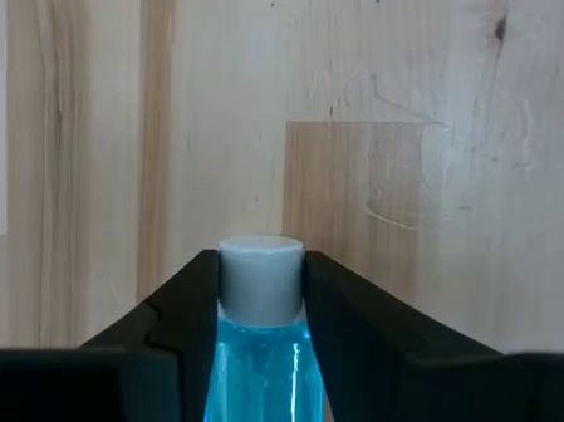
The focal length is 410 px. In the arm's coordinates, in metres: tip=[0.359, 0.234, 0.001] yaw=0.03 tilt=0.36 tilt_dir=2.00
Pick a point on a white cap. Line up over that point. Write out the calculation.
White cap: at (259, 279)
Spot straight below the gripper: (262, 266)
Error right in the image ≈ 0.000 m
Error up in the image ≈ 0.000 m
Image right, in the arm's axes = (cos(yaw), sin(yaw)) = (cos(0.03), sin(0.03)) = (1.000, 0.030)
Image up, in the arm's axes = (-sin(yaw), cos(yaw)) = (-0.030, 1.000)
Move = error right × image right + error up × image up = 0.000 × (1.000, 0.030) + 0.000 × (-0.030, 1.000) = (0.000, 0.000) m
Goal = tip + move = (0.359, 0.234) + (0.000, 0.000) = (0.359, 0.234) m
Distance to move = √(0.000² + 0.000²) = 0.000 m
Lined up before the move (within 0.02 m)? 0.000 < 0.02, so yes
